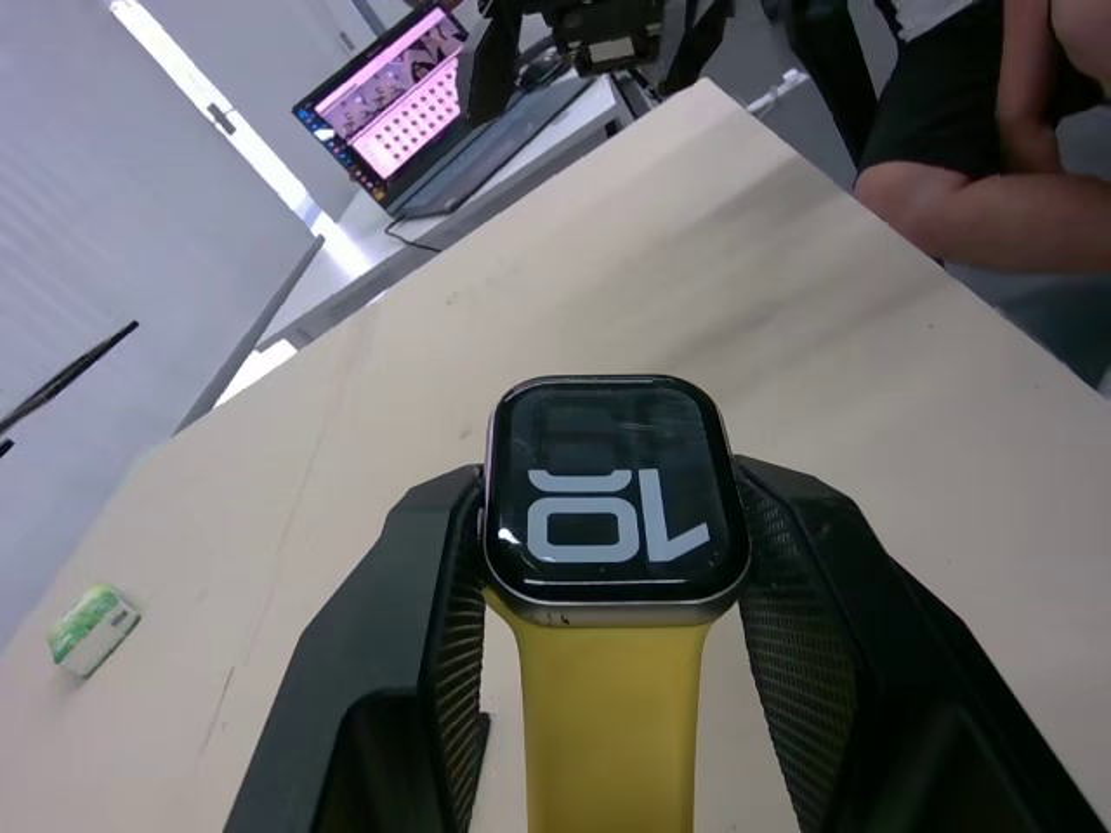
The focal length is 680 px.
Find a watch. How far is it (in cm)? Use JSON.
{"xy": [615, 537], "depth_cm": 8.1}
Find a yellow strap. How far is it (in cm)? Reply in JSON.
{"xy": [611, 693], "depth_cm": 8.4}
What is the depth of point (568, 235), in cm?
64.6
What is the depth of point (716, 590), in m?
0.08
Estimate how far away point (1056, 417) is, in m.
0.20
